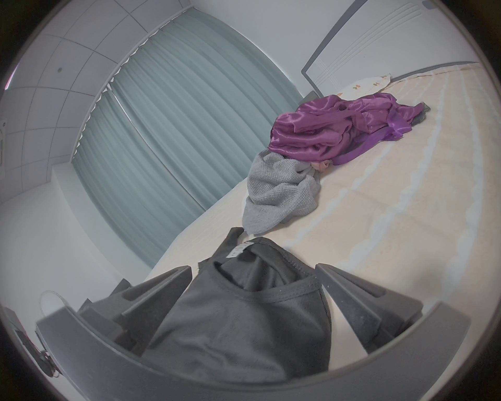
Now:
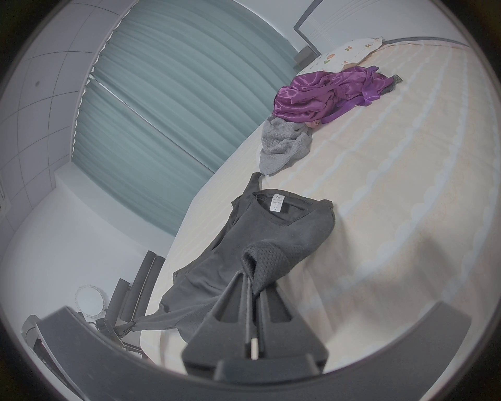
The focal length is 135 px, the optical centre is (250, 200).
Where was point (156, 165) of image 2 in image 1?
[148, 192]
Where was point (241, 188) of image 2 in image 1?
[218, 242]
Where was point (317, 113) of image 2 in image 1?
[331, 149]
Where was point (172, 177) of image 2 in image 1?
[161, 208]
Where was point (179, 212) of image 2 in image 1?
[163, 246]
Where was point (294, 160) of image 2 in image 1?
[293, 218]
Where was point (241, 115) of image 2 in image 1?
[241, 155]
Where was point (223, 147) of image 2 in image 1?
[219, 185]
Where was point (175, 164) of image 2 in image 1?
[167, 195]
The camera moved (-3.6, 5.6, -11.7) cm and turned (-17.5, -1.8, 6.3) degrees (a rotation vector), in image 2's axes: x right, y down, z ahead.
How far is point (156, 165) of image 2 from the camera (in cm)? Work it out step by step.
In image 1: (148, 192)
Lens distortion: too large to triangulate
Depth by eye: about 156.6 cm
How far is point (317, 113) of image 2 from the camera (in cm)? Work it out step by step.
In image 1: (331, 149)
Lens distortion: too large to triangulate
Depth by eye: about 27.8 cm
